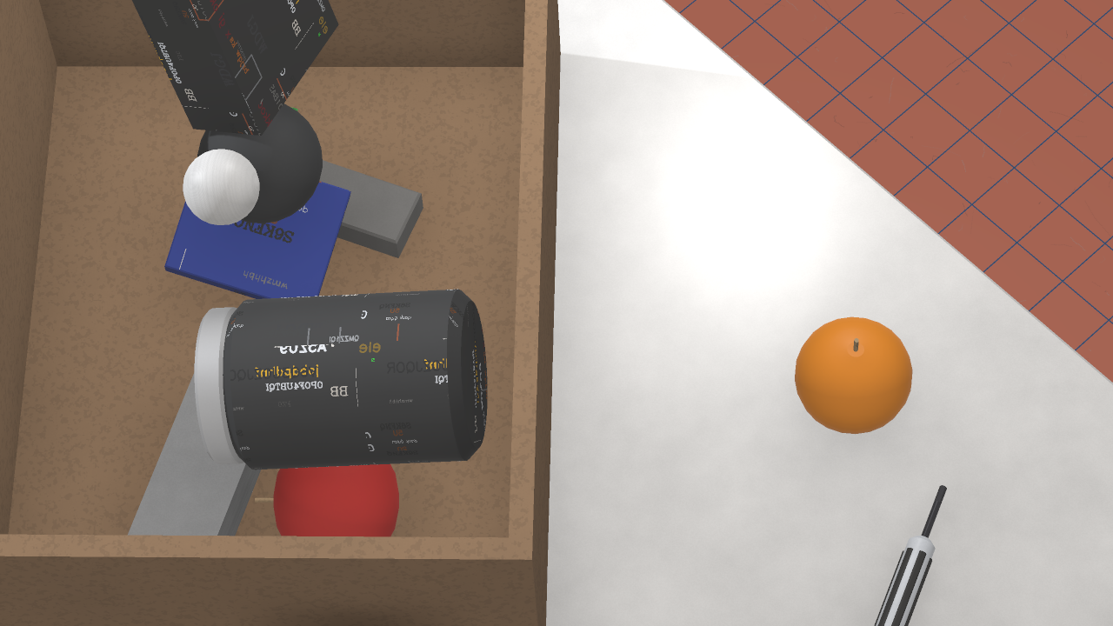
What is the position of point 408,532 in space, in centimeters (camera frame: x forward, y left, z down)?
(194.6, 7.9, 11.7)

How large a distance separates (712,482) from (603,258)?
0.151m

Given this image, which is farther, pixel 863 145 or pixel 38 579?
pixel 863 145

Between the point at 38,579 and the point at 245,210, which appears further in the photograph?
the point at 245,210

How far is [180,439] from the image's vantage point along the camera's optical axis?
194.0 centimetres

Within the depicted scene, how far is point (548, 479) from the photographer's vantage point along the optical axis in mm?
1941

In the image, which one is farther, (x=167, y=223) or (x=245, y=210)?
(x=167, y=223)

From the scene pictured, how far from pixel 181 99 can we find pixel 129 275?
144 mm

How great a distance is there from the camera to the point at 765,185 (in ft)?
6.716

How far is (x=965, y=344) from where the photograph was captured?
6.542 ft

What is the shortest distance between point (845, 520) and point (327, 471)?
27.9 cm

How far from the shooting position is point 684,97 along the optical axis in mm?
2077

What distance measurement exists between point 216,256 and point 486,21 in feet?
0.676

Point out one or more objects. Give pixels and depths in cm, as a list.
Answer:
- ball (221, 187): 189.1 cm

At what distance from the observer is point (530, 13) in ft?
6.247

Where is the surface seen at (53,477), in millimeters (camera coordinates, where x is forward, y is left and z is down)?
(1968, 271, 89)

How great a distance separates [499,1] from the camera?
79.87 inches

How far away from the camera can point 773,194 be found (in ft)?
6.706
